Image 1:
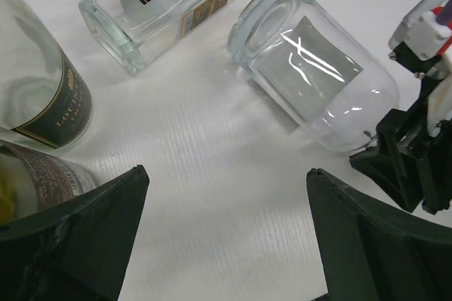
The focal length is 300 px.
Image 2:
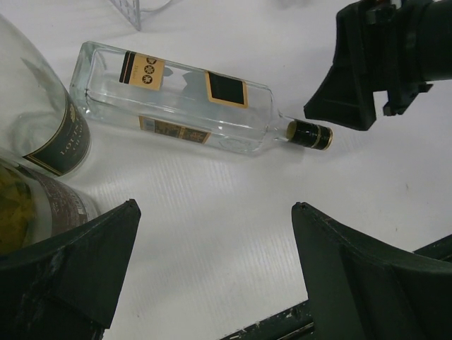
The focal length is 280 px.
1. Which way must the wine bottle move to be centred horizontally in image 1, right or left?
Right.
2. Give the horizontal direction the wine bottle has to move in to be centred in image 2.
Right.
